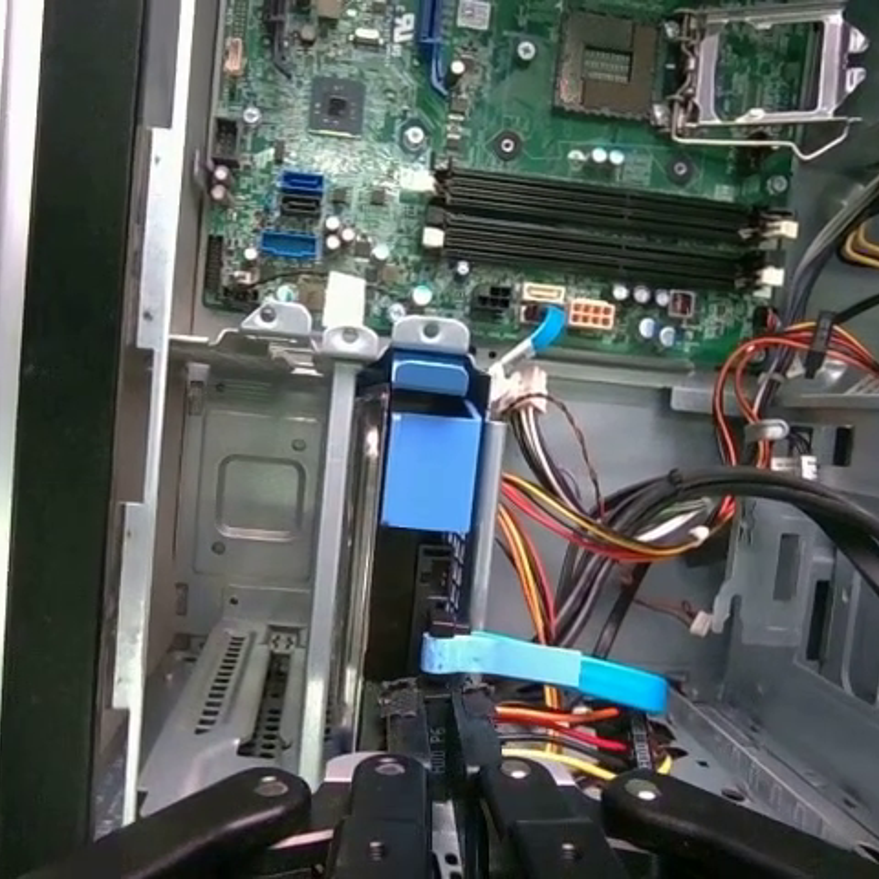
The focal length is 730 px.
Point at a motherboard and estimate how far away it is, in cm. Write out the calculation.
Position in the image: (471, 156)
Edge pixels: (212, 143), (787, 190)
Size in the image = sqrt((787 - 212)^2 + (190 - 143)^2) = 577 px
True size ≈ 24.5 cm
Depth = focal length * true size / size in the image = 730 * 24.5 / 577 = 31.0 cm
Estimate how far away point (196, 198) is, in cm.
28.8
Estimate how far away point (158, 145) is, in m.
0.15
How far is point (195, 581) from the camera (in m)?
0.32
